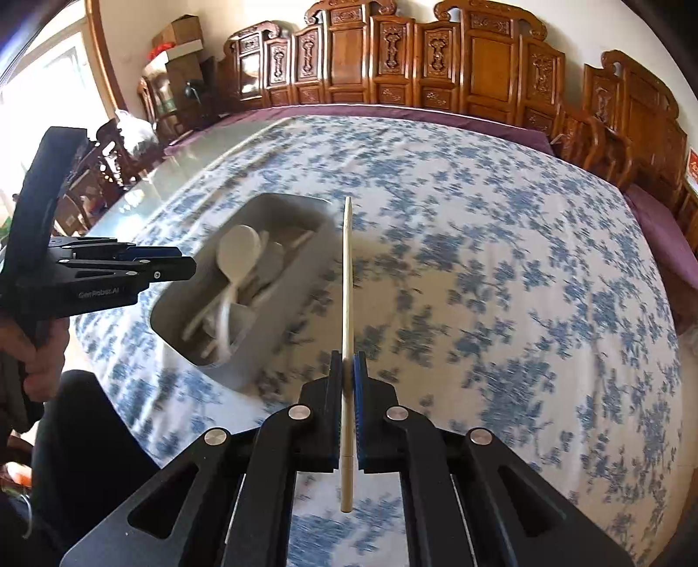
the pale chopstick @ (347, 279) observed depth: 15.6 cm.
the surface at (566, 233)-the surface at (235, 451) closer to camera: The surface at (235, 451).
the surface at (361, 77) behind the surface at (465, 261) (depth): 75.5 cm.
